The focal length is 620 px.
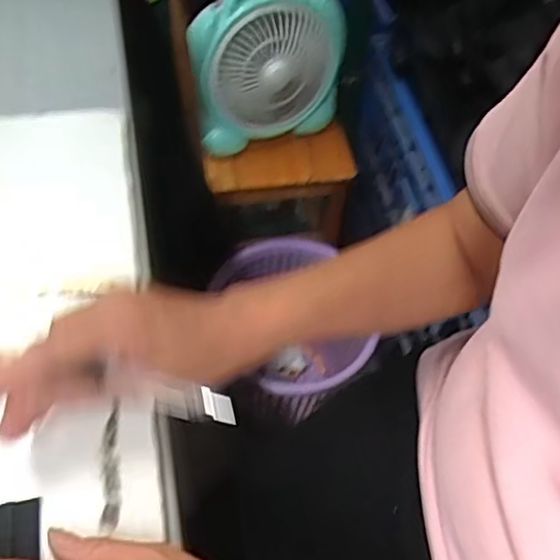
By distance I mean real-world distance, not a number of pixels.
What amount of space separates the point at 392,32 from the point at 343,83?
140 mm

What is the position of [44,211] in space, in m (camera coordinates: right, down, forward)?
(-0.236, -0.069, 0.629)

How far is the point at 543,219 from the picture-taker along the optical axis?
292mm

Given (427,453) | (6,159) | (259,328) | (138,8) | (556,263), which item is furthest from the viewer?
(138,8)

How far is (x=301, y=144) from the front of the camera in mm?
966

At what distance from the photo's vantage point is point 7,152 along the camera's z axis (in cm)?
54.3

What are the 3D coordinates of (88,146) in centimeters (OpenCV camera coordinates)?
(-16.9, -11.8, 55.2)

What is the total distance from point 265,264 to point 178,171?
0.28 meters

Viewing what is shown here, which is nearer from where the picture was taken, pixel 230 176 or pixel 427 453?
pixel 427 453

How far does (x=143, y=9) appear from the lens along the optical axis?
91.1 cm

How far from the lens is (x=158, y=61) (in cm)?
108.2

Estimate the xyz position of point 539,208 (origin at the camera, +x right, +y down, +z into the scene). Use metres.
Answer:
(0.124, -0.034, 0.294)

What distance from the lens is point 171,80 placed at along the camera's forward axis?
1154 mm

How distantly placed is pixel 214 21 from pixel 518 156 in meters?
0.59

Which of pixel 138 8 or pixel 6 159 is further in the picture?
pixel 138 8

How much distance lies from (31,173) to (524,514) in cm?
48.7

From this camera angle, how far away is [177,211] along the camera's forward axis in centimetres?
126.3

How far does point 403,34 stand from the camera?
1.06 m

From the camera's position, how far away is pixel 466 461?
372 mm

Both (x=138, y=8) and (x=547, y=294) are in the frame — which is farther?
(x=138, y=8)

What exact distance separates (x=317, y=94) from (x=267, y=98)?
98 mm

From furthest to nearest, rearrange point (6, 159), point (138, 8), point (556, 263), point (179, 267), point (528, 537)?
1. point (179, 267)
2. point (138, 8)
3. point (6, 159)
4. point (528, 537)
5. point (556, 263)

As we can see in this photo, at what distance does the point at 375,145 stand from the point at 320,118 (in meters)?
0.21
